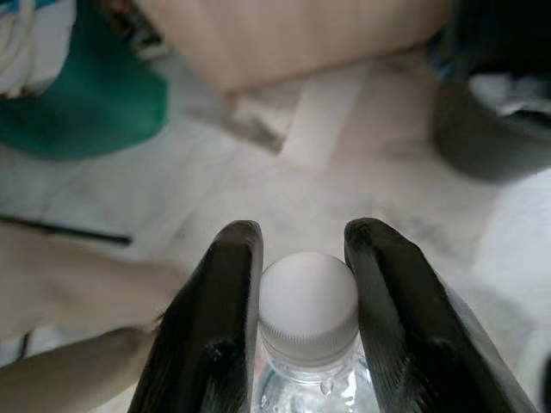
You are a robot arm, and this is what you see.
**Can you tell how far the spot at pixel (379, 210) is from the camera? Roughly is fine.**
72 centimeters.

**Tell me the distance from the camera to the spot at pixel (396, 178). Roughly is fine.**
74 centimeters.

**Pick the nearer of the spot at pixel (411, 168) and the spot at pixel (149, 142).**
The spot at pixel (411, 168).

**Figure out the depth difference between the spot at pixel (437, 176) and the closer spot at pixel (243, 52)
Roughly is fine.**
10 centimeters.

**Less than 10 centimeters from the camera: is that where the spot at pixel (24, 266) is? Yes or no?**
No.

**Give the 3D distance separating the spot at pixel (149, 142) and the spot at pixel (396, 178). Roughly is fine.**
60 centimeters.

